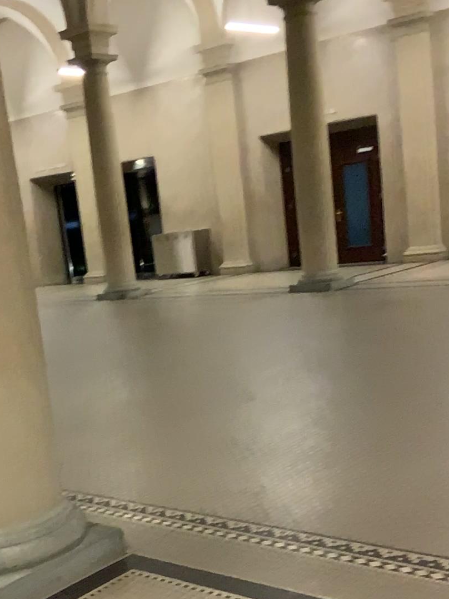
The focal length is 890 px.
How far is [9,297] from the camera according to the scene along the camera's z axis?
3313mm

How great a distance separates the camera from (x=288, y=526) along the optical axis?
12.5 ft

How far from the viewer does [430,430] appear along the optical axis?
499 centimetres

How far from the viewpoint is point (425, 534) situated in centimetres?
360

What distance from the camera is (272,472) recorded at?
4.58 metres

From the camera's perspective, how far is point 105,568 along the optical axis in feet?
11.6

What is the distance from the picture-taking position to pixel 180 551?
3.66 metres

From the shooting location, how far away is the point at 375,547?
3.51 m

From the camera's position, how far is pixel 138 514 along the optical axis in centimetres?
414
